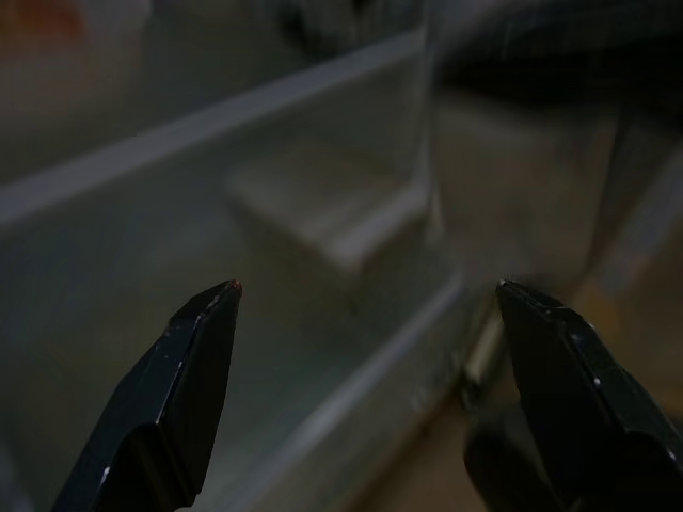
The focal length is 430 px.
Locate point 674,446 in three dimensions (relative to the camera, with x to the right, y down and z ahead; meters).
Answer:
(0.049, 0.028, 0.062)

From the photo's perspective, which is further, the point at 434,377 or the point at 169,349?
the point at 434,377

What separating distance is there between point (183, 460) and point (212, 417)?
0.01m

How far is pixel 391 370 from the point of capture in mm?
423

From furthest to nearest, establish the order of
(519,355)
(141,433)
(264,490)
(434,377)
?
(434,377) > (264,490) > (519,355) > (141,433)

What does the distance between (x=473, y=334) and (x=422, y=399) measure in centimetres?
10.8

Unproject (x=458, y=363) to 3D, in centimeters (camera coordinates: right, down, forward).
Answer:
(16.2, 15.1, 59.3)

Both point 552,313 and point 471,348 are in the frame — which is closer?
point 552,313

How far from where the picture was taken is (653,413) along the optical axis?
0.217 ft

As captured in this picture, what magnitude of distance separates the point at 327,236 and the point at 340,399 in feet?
0.52

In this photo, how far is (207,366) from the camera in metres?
0.08

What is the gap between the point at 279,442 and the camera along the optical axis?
347 mm

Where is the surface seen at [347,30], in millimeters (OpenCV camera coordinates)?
(4, -161, 302)

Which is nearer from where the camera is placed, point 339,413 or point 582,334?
point 582,334

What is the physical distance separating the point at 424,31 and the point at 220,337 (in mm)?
350

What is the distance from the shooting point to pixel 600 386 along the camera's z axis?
7.0cm

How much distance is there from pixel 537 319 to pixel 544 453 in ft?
0.09

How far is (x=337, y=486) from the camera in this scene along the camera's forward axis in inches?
18.20

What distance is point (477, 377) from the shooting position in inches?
23.87

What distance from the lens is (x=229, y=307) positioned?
0.10m

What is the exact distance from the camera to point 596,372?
2.86 inches

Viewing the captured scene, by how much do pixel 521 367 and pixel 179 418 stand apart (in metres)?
0.07

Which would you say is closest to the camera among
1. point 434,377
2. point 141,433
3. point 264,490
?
point 141,433
